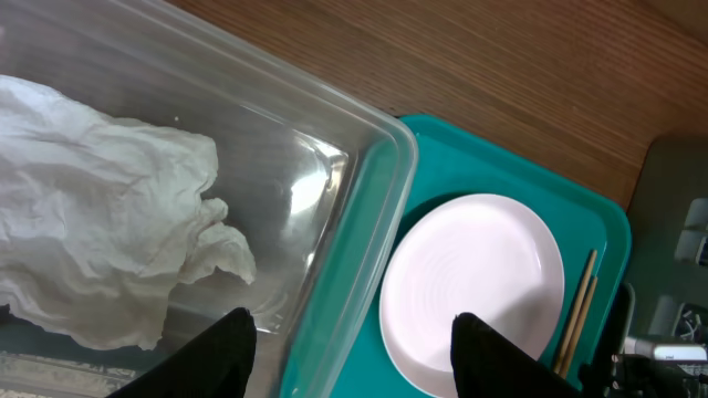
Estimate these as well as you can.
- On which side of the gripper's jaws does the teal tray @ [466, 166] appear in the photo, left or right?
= right
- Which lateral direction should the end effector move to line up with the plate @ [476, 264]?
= right
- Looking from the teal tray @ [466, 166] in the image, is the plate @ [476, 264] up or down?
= down
